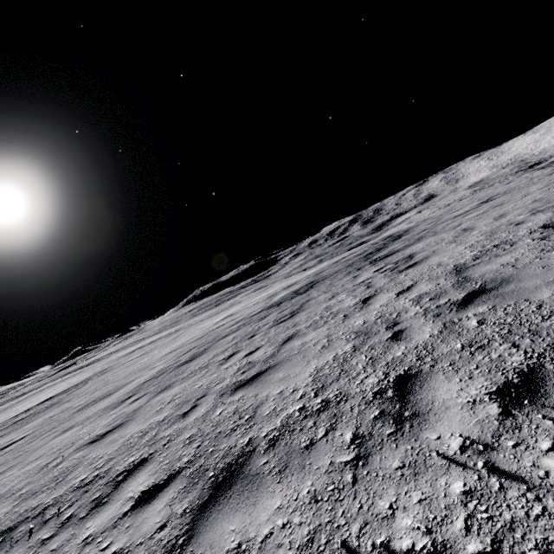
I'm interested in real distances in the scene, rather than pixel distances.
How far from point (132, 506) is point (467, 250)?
836 centimetres

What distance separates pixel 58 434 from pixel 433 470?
11389 mm

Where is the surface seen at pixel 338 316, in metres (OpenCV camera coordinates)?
(1.51, 0.98, 6.87)

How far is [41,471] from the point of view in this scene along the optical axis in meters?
6.16

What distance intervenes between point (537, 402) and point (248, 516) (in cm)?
257

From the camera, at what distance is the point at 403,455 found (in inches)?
89.8

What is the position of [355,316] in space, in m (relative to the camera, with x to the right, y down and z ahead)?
(1.76, 0.89, 6.23)

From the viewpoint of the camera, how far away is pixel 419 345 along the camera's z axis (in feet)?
12.4

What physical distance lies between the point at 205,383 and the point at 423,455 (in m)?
5.39

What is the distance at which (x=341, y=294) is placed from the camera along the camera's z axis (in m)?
9.08

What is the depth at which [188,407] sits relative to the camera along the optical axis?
18.5ft

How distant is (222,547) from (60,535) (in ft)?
9.06

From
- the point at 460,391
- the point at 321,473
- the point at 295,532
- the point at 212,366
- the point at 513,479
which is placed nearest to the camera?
the point at 513,479

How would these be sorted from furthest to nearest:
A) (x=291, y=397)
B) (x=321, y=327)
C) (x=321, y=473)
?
(x=321, y=327) → (x=291, y=397) → (x=321, y=473)

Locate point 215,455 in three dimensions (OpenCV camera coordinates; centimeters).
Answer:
(-79, 229, 354)

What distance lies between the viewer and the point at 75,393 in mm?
17359

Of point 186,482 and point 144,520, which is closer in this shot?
point 144,520

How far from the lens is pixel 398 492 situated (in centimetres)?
202

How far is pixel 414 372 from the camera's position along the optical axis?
10.7ft

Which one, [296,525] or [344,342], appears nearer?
[296,525]

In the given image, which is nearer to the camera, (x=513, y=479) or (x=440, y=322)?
(x=513, y=479)

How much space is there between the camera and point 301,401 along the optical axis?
3820 mm

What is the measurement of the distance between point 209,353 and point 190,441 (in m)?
5.88
